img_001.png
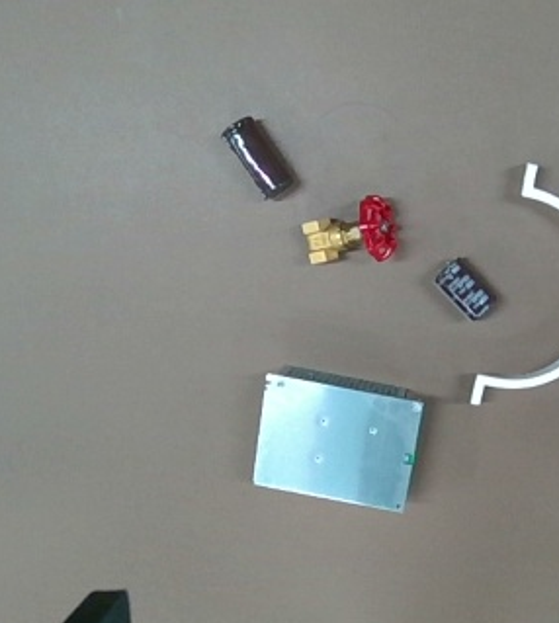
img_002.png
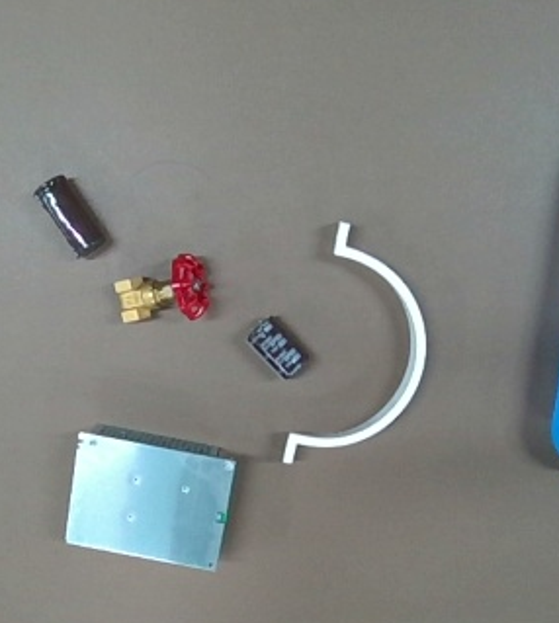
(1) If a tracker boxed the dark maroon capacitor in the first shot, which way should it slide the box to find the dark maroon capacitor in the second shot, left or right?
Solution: Left.
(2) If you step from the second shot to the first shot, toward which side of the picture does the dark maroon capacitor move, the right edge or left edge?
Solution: Right edge.
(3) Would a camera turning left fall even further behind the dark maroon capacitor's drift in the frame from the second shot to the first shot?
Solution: Yes.
